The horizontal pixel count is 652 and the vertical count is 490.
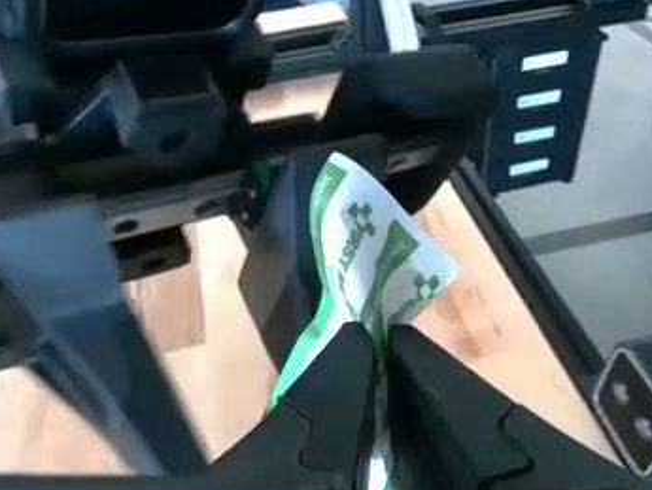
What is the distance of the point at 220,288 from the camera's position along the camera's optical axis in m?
0.38

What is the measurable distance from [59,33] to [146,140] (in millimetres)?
27

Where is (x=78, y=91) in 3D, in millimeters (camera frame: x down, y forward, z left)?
(-33, 132, 53)

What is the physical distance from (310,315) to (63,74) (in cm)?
7.3

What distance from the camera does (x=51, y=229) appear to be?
112 millimetres

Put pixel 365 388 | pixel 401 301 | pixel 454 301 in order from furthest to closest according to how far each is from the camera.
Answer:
pixel 454 301, pixel 401 301, pixel 365 388

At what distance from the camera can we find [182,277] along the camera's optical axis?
39.4 centimetres

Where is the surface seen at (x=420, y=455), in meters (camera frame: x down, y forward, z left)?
(0.028, 0.082, -0.013)

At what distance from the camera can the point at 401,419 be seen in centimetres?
9.1

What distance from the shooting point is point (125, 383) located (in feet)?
0.38

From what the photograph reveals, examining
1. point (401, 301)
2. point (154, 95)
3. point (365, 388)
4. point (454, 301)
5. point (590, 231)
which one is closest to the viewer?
point (365, 388)

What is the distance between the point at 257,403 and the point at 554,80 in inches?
18.92

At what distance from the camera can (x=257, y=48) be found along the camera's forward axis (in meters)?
0.15

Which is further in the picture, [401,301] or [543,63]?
[543,63]

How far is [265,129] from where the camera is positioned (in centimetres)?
15.6

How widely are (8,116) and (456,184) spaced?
0.35 metres

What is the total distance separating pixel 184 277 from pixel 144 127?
0.27m

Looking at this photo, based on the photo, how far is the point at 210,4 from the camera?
13.1 centimetres

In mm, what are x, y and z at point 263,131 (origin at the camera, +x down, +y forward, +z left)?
(-29, 156, 16)

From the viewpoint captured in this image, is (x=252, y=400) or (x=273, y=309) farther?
(x=252, y=400)

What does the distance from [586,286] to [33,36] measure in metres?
1.56

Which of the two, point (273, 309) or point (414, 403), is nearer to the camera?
point (414, 403)

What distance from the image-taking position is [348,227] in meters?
0.10
